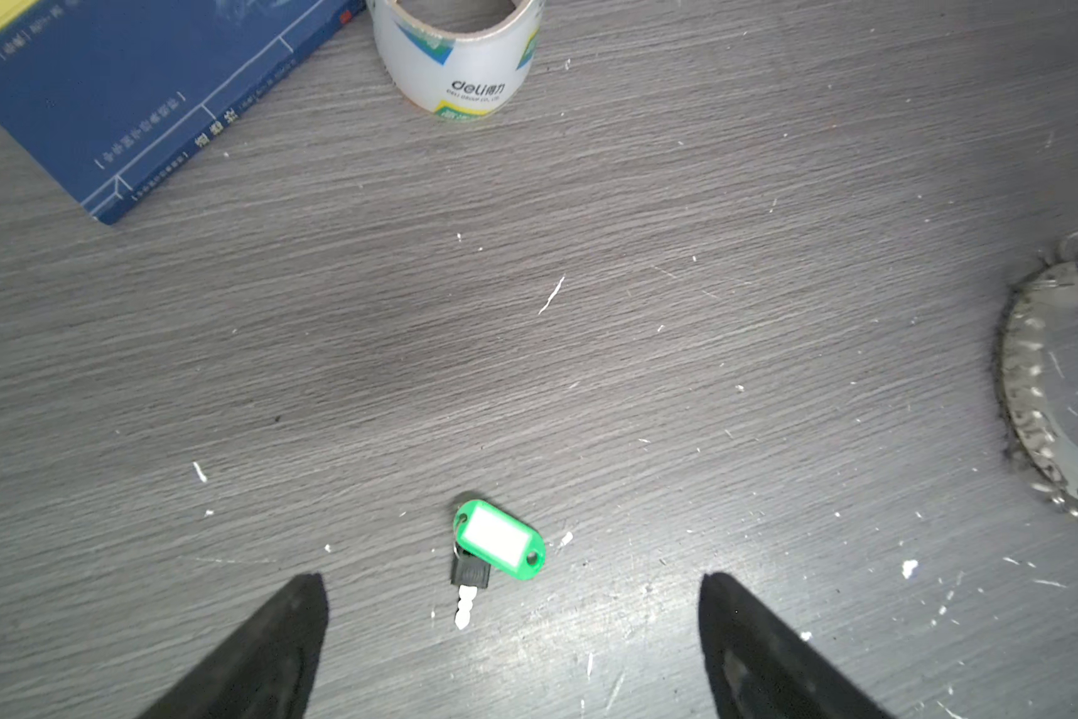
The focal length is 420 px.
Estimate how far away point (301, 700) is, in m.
0.087
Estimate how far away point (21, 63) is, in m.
0.189
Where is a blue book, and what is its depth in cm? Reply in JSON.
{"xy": [113, 85], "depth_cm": 19.5}
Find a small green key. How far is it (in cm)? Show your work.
Pixel: (490, 532)
Edge pixels: (456, 515), (543, 563)
Span in the image = sqrt((543 - 456)^2 + (563 - 515)^2) = 99 px
Physical span ≈ 4.9 cm
Depth = focal length * physical span / span in the image = 420 * 4.9 / 99 = 20.8 cm
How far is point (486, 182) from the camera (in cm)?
22.5
